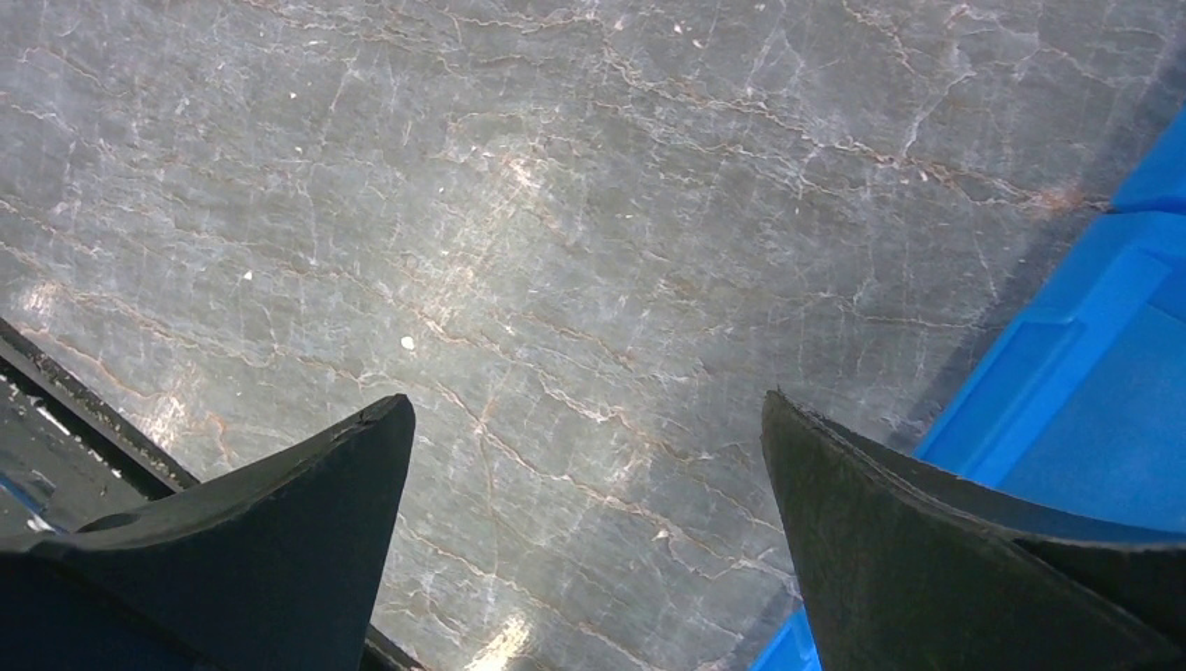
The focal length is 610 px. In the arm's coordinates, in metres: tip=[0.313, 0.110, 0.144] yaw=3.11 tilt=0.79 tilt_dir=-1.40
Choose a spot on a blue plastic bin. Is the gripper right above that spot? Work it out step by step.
Blue plastic bin: pixel (1150, 192)
Going straight down, the gripper lands at: (646, 340)
Offset right in the picture ~ 0.169 m
Offset up in the picture ~ 0.057 m
Picture right, in the arm's axes = (cos(yaw), sin(yaw)) = (cos(3.11), sin(3.11)) = (-1.000, 0.032)
Picture up, in the arm's axes = (-sin(yaw), cos(yaw)) = (-0.032, -1.000)
Move = offset right * picture right + offset up * picture up = 0.169 * (-1.000, 0.032) + 0.057 * (-0.032, -1.000) = (-0.171, -0.052) m
New position = tip + move = (0.313, 0.110) + (-0.171, -0.052) = (0.142, 0.058) m
Length of the move = sqrt((-0.171)**2 + (-0.052)**2) = 0.179 m
Lined up (within 0.02 m)? 0.179 >= 0.02, so no
